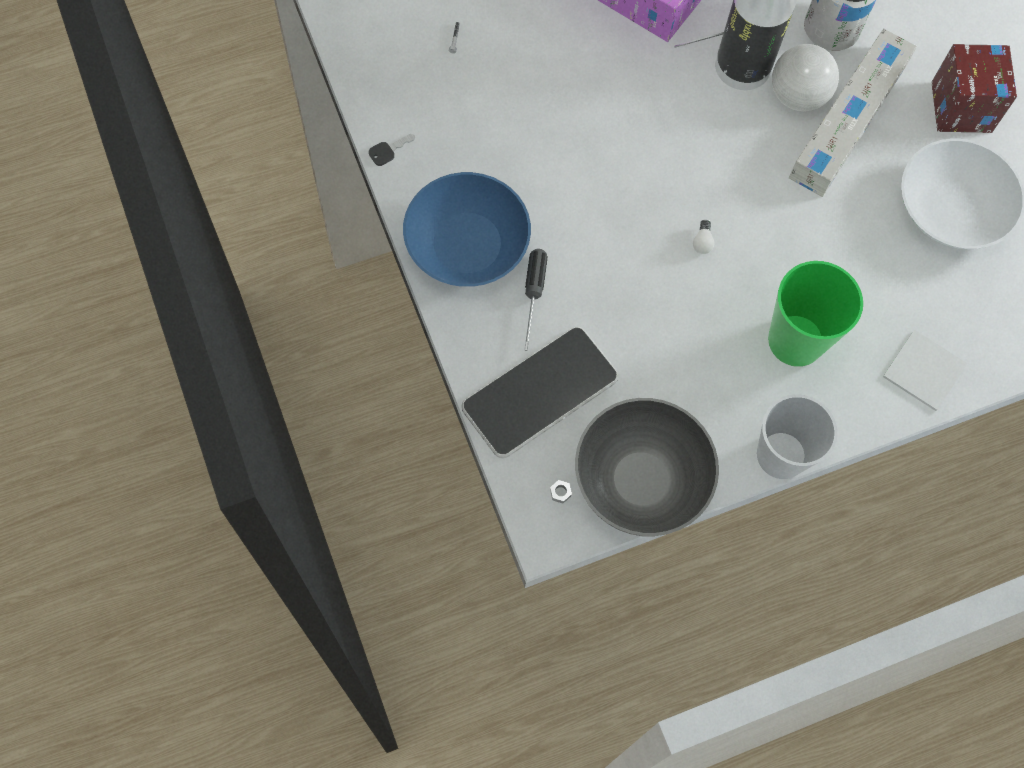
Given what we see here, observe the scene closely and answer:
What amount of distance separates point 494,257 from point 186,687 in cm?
108.0

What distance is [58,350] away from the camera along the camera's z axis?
2.33 m

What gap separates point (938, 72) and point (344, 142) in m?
0.91

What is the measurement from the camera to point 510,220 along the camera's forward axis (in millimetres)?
1417

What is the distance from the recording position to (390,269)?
94.71 inches

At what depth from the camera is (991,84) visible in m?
1.42

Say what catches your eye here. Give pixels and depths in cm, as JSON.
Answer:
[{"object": "cup", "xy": [814, 311], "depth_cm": 138.2}]

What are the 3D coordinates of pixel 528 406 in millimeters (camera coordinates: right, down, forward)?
(17, 23, 1351)

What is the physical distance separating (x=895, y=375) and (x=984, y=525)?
1010 mm

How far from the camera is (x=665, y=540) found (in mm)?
2242

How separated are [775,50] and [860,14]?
0.11 meters

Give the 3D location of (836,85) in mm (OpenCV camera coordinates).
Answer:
(356, -328, 1452)

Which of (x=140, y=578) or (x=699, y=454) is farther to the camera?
(x=140, y=578)

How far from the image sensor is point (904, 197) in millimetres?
1417

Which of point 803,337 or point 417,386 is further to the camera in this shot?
point 417,386

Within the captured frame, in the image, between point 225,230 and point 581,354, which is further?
point 225,230

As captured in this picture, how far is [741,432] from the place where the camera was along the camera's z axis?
1.36 metres

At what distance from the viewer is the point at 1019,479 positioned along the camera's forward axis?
229.8 centimetres
